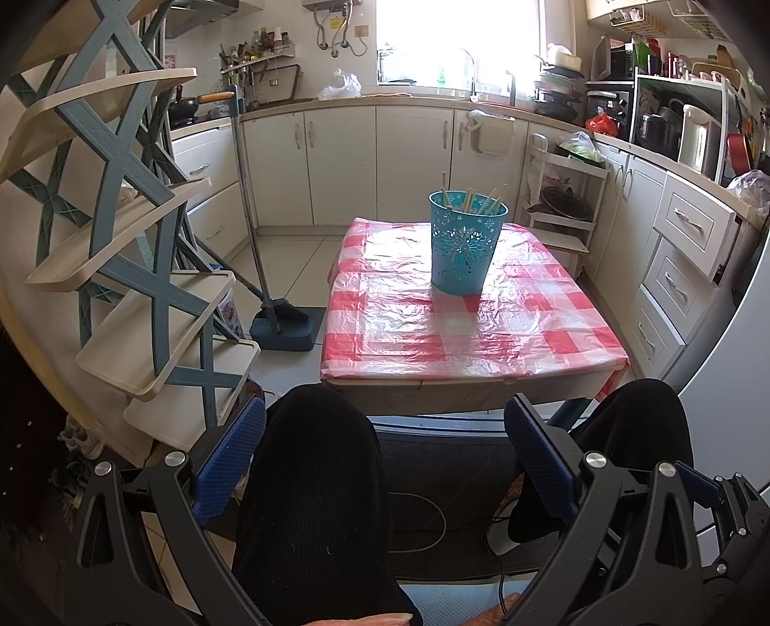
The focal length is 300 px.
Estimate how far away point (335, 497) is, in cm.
20.0
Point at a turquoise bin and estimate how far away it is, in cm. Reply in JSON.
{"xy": [465, 251], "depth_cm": 47.8}
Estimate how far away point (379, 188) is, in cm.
151.3
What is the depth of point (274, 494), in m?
0.191
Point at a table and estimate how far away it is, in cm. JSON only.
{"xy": [472, 337], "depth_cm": 45.0}
